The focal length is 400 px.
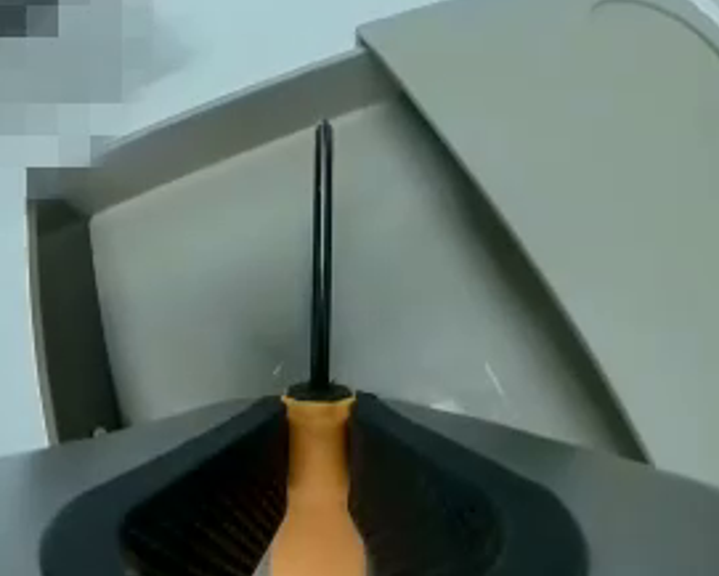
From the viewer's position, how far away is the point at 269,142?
0.17m

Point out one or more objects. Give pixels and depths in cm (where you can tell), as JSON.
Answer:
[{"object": "open container", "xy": [171, 298], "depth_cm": 14.6}, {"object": "screwdriver", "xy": [311, 574]}]

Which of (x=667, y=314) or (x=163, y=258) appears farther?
(x=163, y=258)

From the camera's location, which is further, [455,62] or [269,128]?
[269,128]

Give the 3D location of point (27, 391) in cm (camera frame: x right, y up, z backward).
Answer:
(-13.4, -4.9, -13.6)

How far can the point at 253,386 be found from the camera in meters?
0.14

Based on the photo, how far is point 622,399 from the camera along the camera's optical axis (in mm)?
95

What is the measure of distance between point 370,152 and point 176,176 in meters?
0.09

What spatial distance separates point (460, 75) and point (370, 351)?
101 millimetres

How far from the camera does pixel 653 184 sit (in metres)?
0.11

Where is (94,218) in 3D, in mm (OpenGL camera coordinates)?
(-117, 27, -154)

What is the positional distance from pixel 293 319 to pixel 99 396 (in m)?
0.07

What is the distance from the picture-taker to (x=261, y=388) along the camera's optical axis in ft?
0.45

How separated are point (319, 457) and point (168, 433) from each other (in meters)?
0.04

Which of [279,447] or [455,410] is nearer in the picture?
[279,447]

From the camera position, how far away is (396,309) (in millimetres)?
146

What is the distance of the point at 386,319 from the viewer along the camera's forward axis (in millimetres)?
146

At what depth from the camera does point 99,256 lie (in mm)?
150
